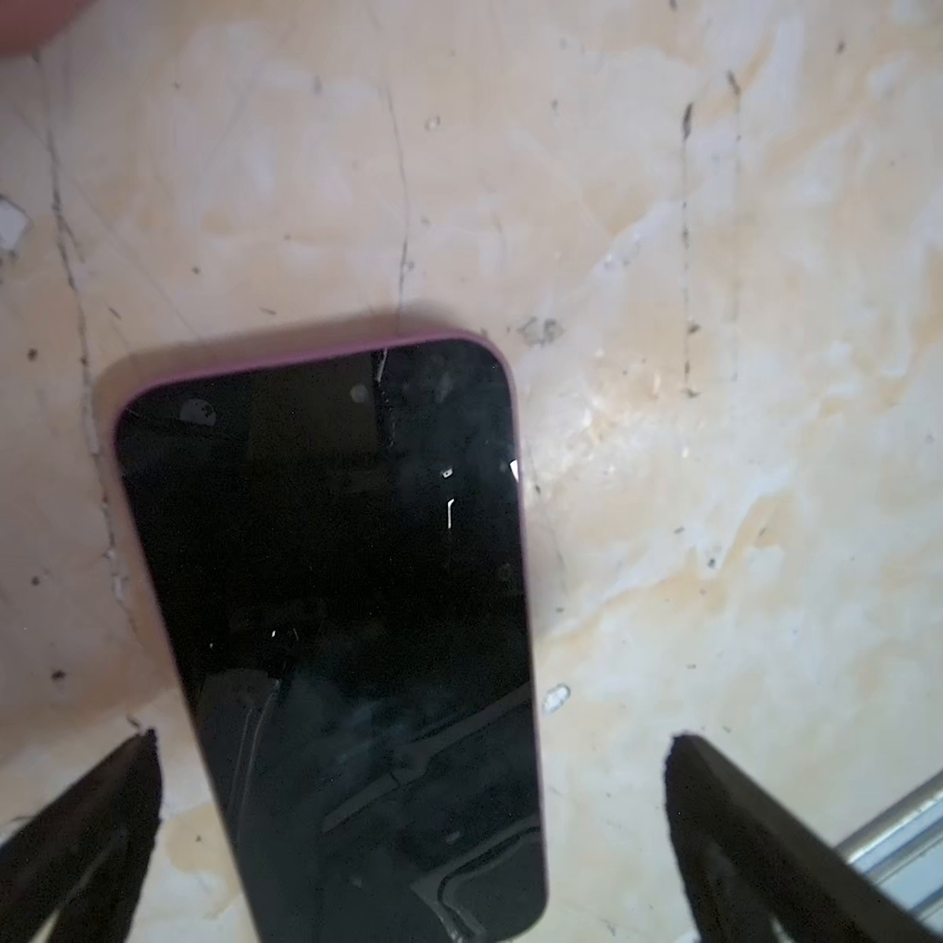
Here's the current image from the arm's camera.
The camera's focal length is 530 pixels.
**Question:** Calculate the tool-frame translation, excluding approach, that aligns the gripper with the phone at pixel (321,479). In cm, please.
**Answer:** left: 1.6cm, up: 4.2cm

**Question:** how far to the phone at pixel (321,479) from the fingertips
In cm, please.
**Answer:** about 5.1cm

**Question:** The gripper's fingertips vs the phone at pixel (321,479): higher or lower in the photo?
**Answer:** lower

